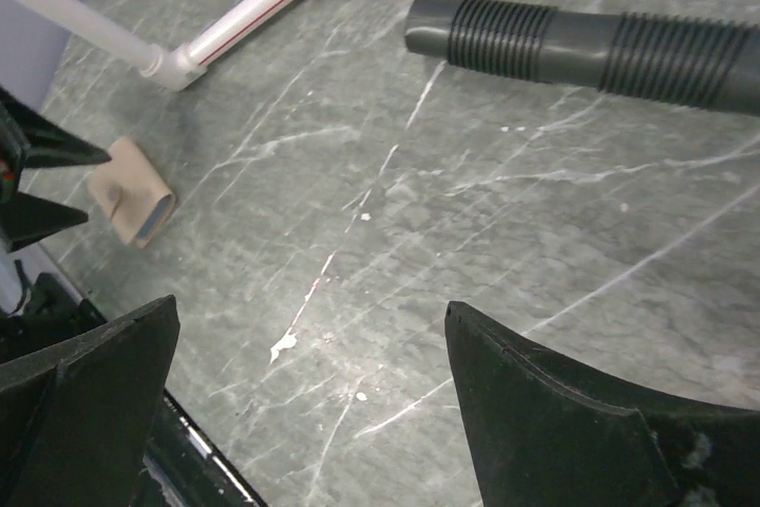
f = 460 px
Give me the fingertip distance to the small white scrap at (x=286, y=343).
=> Around 0.258 m
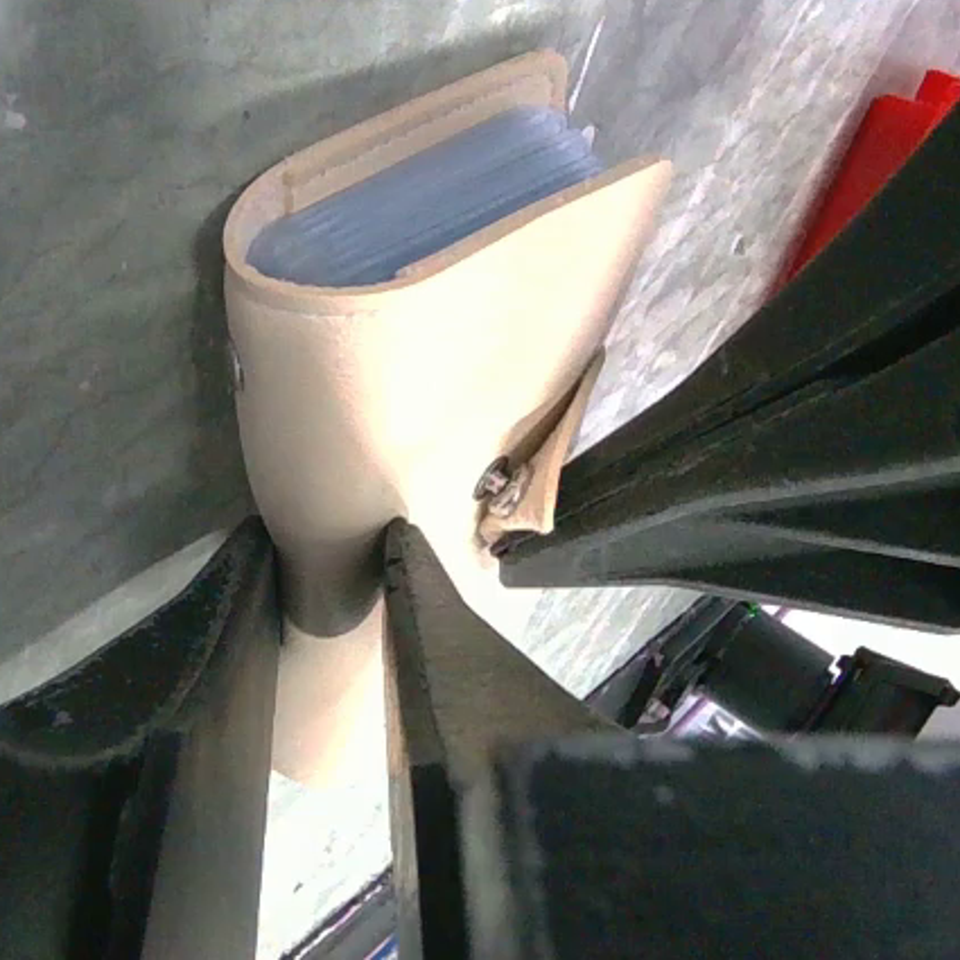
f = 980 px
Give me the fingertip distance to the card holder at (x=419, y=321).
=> Around 0.046 m
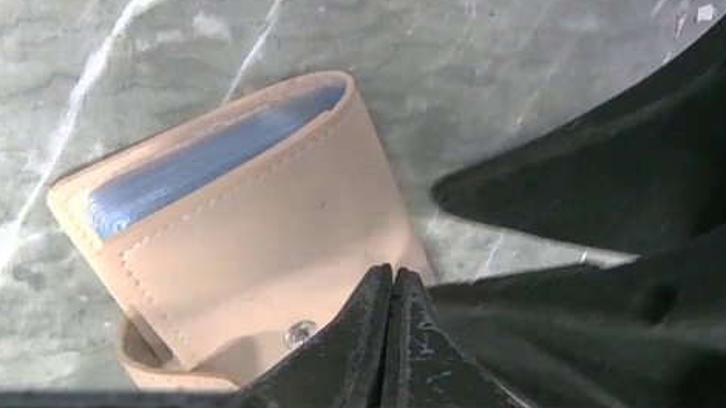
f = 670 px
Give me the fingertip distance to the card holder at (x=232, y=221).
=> Around 0.054 m
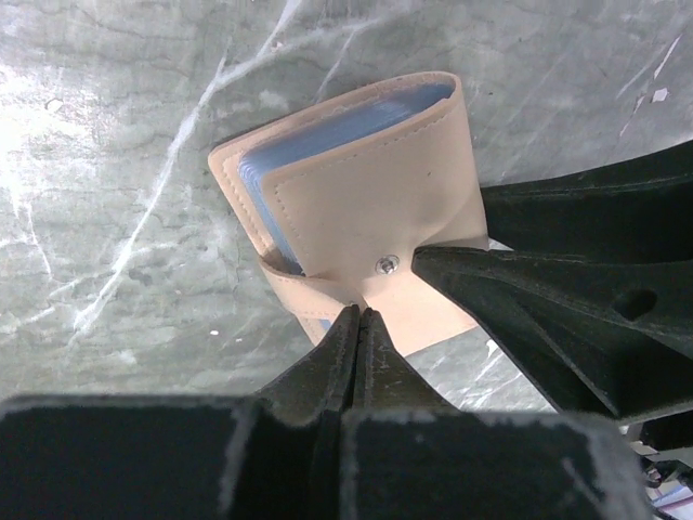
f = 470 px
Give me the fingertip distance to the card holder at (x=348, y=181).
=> Around 0.043 m
